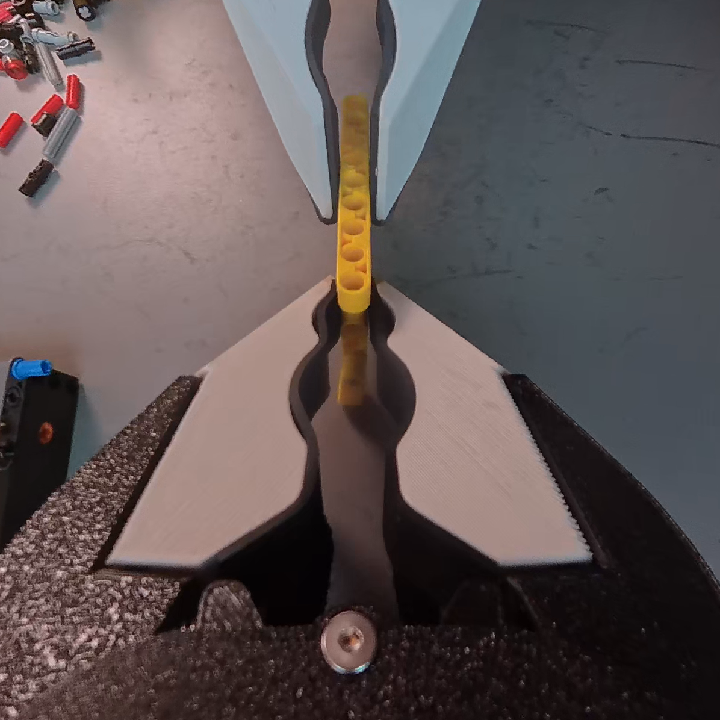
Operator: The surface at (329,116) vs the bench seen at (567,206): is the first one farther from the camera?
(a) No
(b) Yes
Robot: (a) No
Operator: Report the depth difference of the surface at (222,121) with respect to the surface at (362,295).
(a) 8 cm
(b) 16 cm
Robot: (a) 8 cm
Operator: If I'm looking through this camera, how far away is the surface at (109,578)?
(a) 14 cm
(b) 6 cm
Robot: (b) 6 cm
